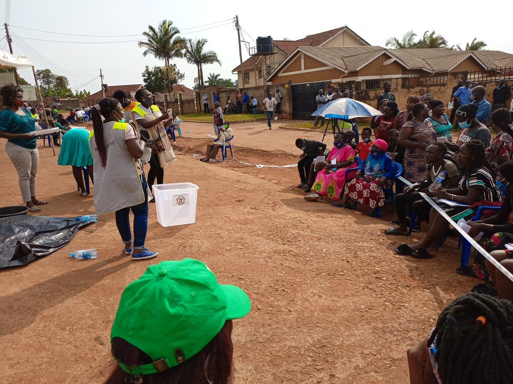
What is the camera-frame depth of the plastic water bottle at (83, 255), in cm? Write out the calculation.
Edge pixels: (69, 254), (97, 254)
Real size across the line of sight ≈ 31.6 cm
Apparent size = 97 - 69 = 28 px
Focal length ≈ 360 px
Depth = focal length * real size / apparent size = 360 * 31.6 / 28 = 406.3 cm
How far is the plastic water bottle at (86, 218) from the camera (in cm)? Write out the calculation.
Edge pixels: (76, 219), (98, 218)
Real size across the line of sight ≈ 32.0 cm
Apparent size = sqrt((98 - 76)^2 + (219 - 218)^2) = 22 px
Depth = focal length * real size / apparent size = 360 * 32.0 / 22 = 523.6 cm
